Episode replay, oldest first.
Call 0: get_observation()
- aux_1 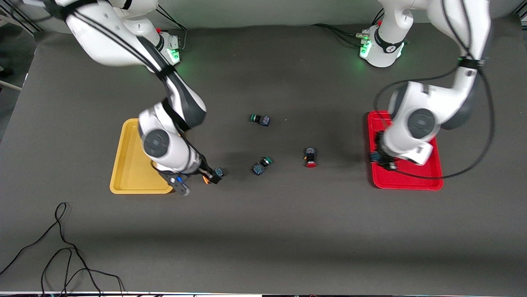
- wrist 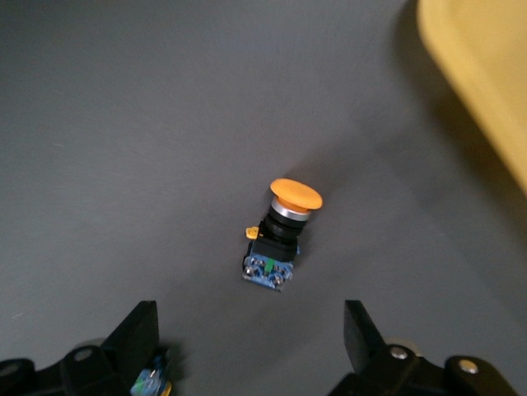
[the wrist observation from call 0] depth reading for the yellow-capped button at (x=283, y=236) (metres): 0.224
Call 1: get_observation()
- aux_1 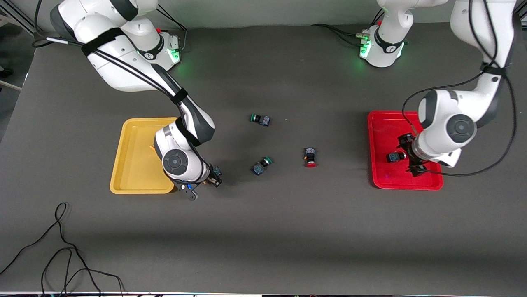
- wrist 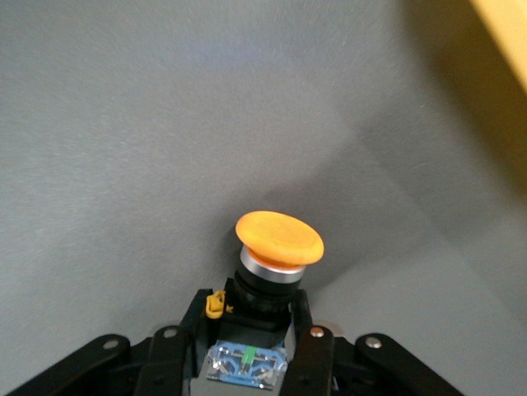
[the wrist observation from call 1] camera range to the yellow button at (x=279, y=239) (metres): 0.133
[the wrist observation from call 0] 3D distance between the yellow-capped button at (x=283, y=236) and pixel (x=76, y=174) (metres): 0.163
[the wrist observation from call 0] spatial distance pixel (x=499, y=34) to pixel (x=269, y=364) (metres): 0.310
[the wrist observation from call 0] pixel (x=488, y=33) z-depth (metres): 0.206
